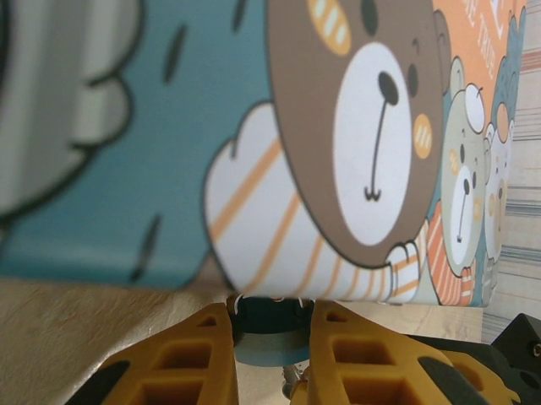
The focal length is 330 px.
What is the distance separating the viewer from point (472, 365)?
0.363 ft

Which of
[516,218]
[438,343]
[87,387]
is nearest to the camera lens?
[87,387]

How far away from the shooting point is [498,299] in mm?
529

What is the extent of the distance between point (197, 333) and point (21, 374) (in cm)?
4.4

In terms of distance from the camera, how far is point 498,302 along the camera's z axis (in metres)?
0.529

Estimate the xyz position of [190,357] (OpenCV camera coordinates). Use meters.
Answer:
(-0.017, 0.035, 0.073)

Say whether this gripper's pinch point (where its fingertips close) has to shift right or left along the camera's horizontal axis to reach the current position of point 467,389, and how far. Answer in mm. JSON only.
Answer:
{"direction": "right", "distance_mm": 32}

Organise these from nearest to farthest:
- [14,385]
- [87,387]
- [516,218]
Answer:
[87,387]
[14,385]
[516,218]

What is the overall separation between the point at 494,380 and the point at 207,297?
3.89 inches

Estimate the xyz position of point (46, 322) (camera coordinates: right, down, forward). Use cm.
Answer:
(-5.5, 3.0, 8.0)

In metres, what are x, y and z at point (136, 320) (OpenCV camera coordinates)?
(-0.039, 0.036, 0.097)

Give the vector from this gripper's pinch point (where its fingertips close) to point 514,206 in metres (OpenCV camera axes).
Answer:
(0.388, -0.025, 0.419)

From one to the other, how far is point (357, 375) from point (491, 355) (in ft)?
0.289

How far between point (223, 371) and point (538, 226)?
603 mm

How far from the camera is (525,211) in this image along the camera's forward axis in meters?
0.504

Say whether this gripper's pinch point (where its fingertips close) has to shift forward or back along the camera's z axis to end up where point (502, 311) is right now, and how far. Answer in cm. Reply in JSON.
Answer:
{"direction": "forward", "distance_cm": 43.1}

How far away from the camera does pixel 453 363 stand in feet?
0.365

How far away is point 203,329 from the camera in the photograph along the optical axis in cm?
7.6

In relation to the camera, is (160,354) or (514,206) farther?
(514,206)

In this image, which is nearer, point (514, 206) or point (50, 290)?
point (50, 290)

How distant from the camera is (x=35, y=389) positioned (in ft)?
0.262

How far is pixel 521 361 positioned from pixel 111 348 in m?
0.149

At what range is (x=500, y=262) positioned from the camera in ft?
1.728

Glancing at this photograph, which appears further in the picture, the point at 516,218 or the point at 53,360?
the point at 516,218

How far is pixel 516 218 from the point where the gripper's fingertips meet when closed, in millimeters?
572

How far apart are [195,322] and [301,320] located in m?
0.028

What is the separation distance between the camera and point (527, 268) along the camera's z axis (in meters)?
0.504
